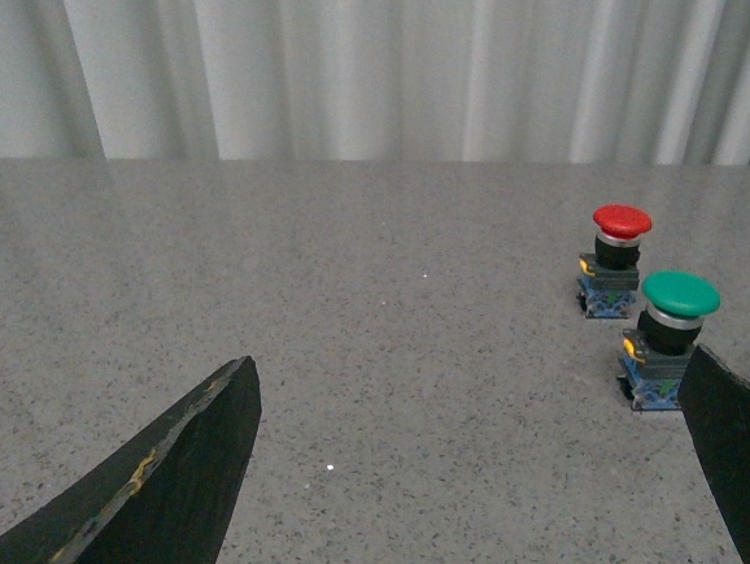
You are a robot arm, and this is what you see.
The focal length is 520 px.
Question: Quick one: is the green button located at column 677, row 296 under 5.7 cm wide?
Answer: yes

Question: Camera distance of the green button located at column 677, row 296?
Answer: roughly 268 mm

